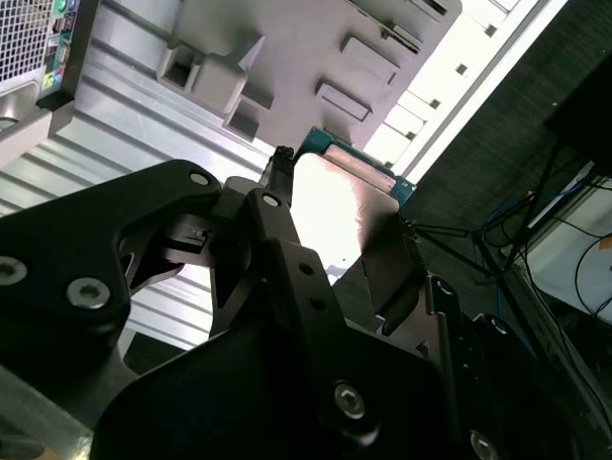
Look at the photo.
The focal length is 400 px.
[request] How far away from the viewer does the cpu near (340, 213) sit? No need to be exact. Tell me briefly.
[reply] Measured from the camera, the cpu near (340, 213) is 15 cm away.
[request] How far away from the viewer does point (572, 69) sit? No need to be exact. Tell me briefly.
[reply] Measured from the camera, point (572, 69) is 113 cm away.
[request] How far away from the viewer does point (565, 434) sit? No need to be exact. Tell me briefly.
[reply] Measured from the camera, point (565, 434) is 9 cm away.
[request] How far away from the viewer does point (292, 283) sit? No need to be exact. Tell me briefly.
[reply] Measured from the camera, point (292, 283) is 8 cm away.
[request] How far away from the viewer does point (411, 311) sit? No need to be exact. Tell me briefly.
[reply] Measured from the camera, point (411, 311) is 12 cm away.
